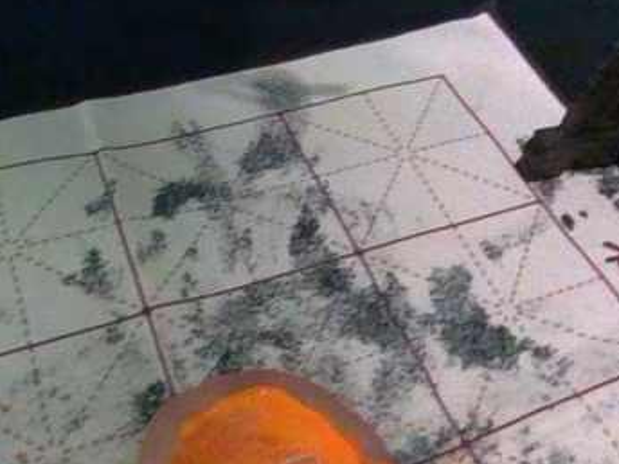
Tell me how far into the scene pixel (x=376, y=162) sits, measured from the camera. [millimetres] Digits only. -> 361
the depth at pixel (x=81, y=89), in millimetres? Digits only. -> 380
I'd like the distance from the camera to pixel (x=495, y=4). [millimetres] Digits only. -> 454
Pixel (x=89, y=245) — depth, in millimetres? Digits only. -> 313
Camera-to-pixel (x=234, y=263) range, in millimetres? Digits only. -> 315
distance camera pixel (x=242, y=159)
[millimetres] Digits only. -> 357
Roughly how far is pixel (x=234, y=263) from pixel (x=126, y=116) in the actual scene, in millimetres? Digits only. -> 110
